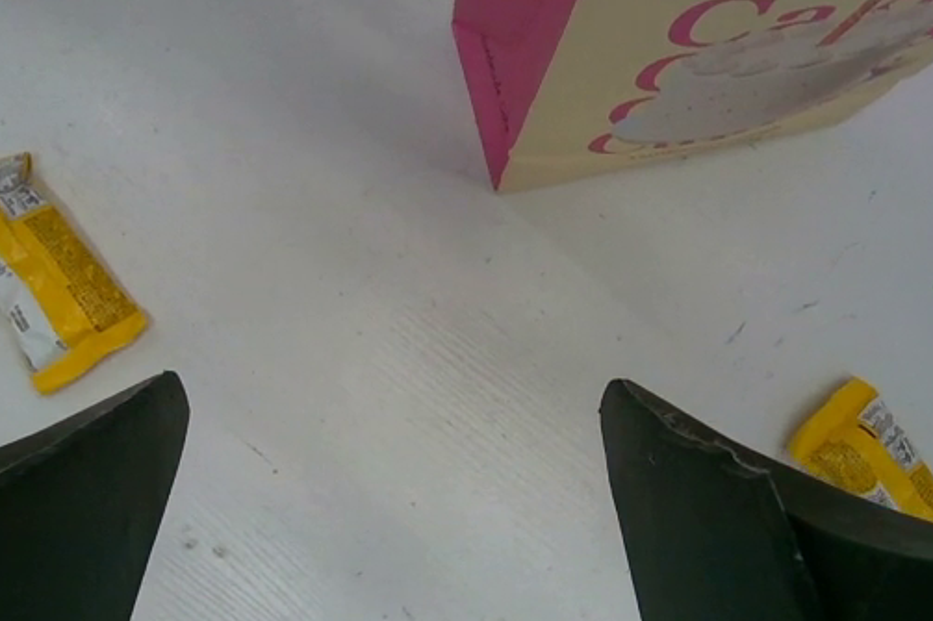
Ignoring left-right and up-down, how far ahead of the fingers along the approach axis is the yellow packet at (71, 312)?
5.9 inches along the approach axis.
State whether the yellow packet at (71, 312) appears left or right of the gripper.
For the yellow packet at (71, 312), it's left.
